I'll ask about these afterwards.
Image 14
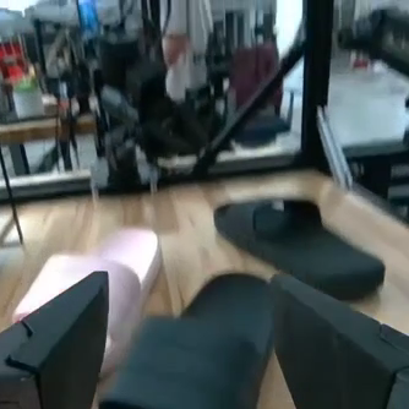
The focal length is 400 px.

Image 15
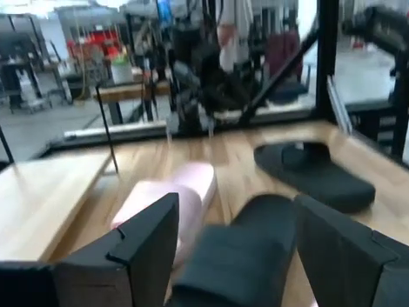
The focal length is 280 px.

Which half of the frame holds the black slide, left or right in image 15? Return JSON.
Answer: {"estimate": "right"}
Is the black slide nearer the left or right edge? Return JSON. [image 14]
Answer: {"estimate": "right"}
